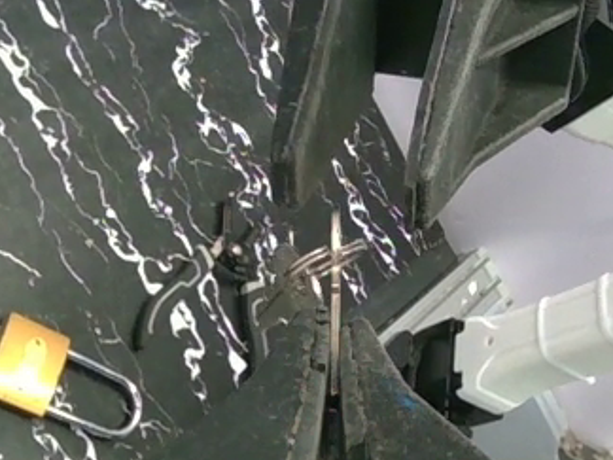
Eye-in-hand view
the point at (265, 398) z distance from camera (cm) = 10
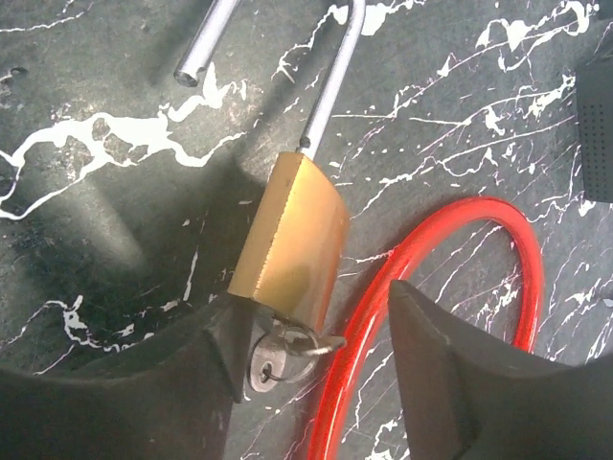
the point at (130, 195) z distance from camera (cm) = 13
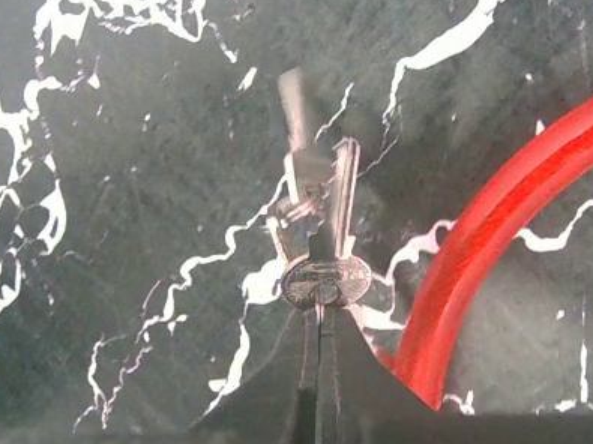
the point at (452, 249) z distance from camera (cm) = 16
